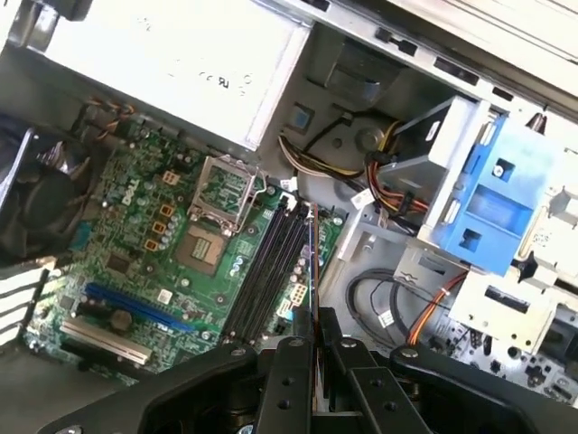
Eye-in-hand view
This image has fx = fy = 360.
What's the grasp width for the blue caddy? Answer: 46 mm
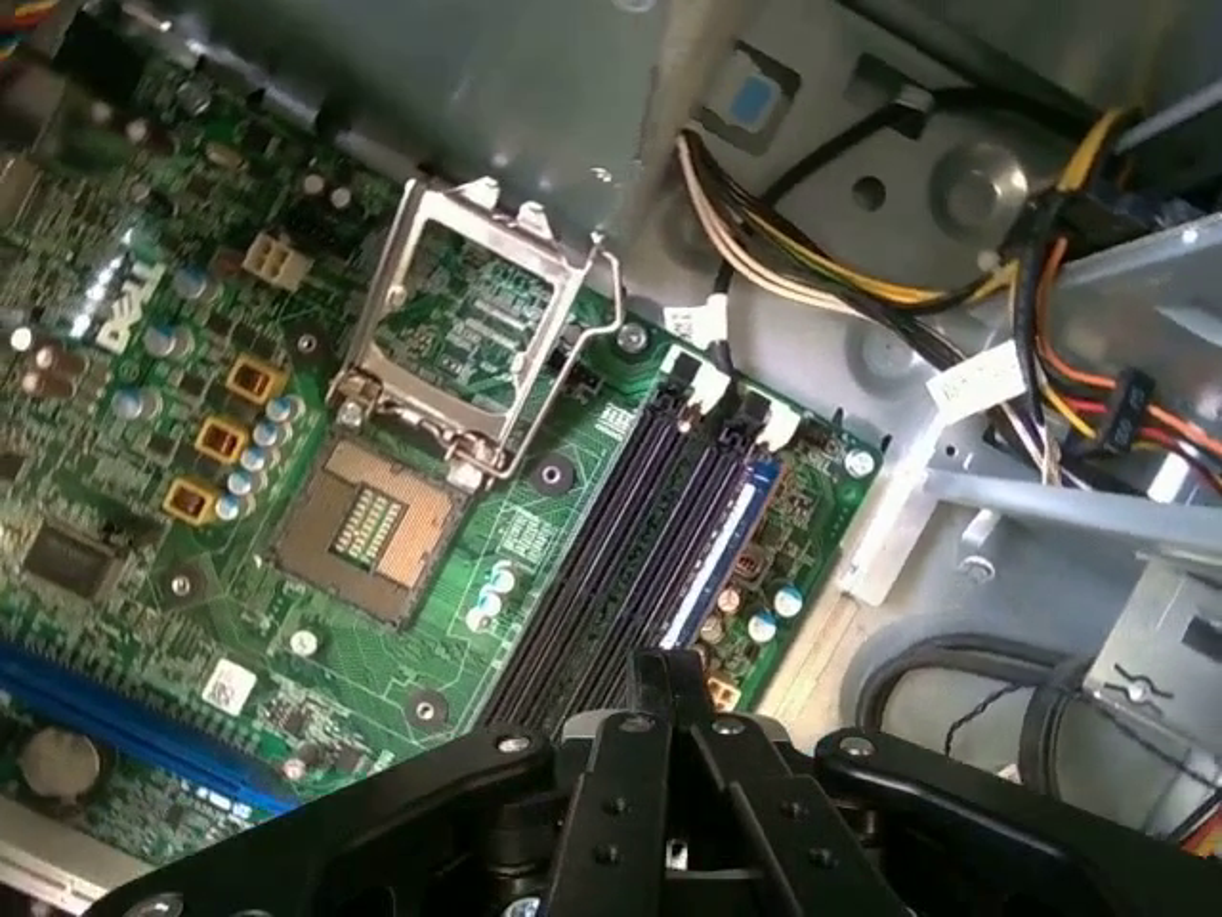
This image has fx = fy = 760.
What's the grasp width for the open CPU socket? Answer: 41 mm
